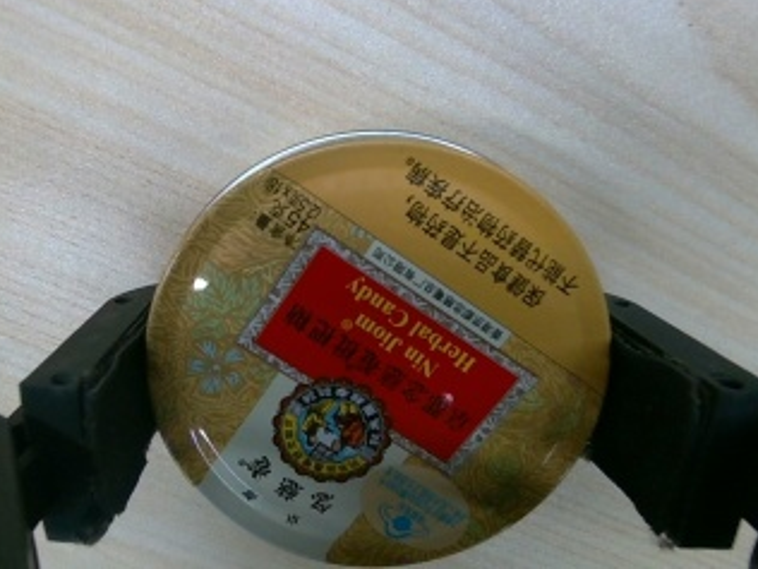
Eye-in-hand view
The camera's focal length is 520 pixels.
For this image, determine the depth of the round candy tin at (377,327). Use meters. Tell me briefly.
The round candy tin at (377,327) is at a depth of 0.067 m.

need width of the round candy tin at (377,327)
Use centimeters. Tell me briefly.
The real width of the round candy tin at (377,327) is roughly 6.1 cm.

